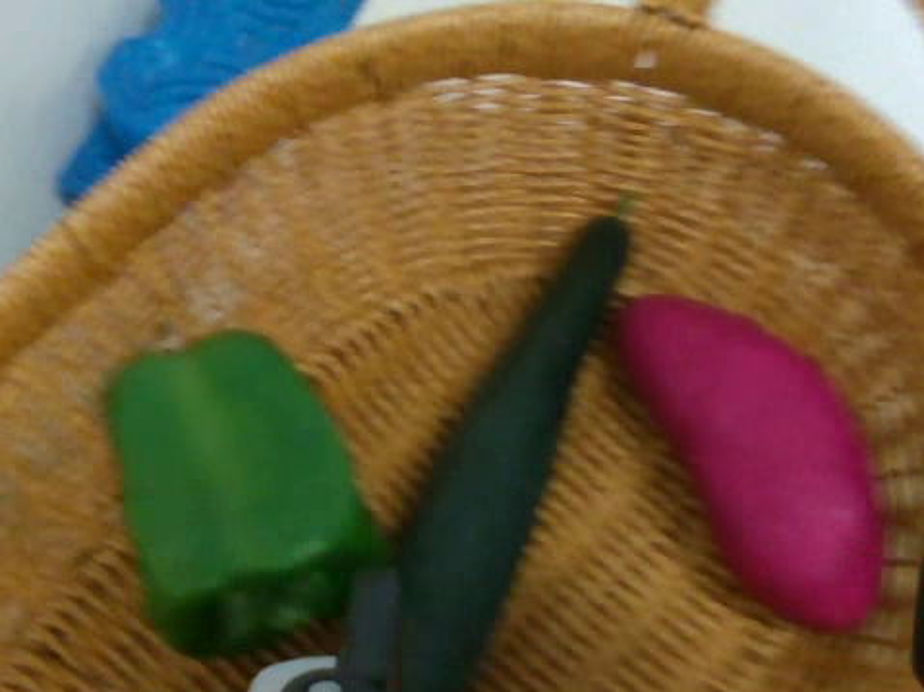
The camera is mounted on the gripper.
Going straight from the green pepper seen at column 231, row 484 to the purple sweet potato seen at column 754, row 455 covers 13.4cm.
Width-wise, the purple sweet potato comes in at 4.5cm.
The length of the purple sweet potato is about 10.1cm.
